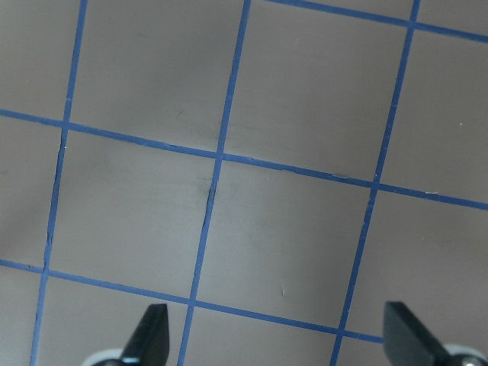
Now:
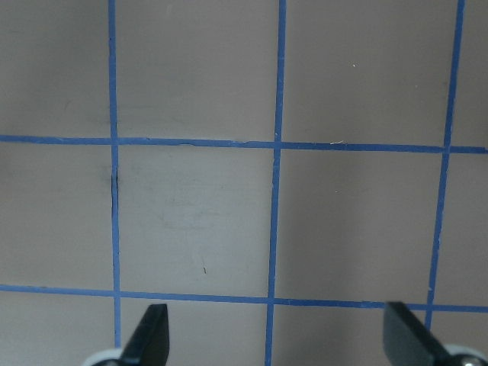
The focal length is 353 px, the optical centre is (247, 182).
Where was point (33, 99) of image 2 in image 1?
[148, 103]
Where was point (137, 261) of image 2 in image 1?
[218, 274]
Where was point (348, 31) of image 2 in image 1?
[461, 91]
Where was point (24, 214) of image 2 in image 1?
[116, 211]
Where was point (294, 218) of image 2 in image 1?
[378, 257]
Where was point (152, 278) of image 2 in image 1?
[229, 293]
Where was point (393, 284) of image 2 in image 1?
[460, 334]
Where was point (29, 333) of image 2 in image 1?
[95, 327]
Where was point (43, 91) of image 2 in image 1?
[159, 97]
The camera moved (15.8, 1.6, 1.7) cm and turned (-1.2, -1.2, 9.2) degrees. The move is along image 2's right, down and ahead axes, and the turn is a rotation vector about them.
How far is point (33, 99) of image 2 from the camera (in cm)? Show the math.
Match in image 1: (148, 103)
Lens distortion: small
Corrected for the turn = (148, 103) rotated by (1.2, 1.2, -9.2) degrees = (144, 112)
Disparity in x = 144 - 33 = 111 px
Pixels from centre = 144 - 247 = -103 px
Depth = (focal length * move right - pixels from centre * move ahead) / disparity = (353 * 15.8 - (-103) * 1.7) / 111 = (5577.4 - (-175.1)) / 111 = 5752.5 / 111 = 51.8 cm
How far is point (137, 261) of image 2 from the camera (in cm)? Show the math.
Match in image 1: (218, 274)
Lens distortion: small
Corrected for the turn = (218, 274) rotated by (1.2, 1.2, -9.2) degrees = (240, 269)
Disparity in x = 240 - 137 = 103 px
Pixels from centre = 240 - 247 = -7 px
Depth = (focal length * move right - pixels from centre * move ahead) / disparity = (353 * 15.8 - (-7) * 1.7) / 103 = (5577.4 - (-11.9)) / 103 = 5589.3 / 103 = 54.3 cm
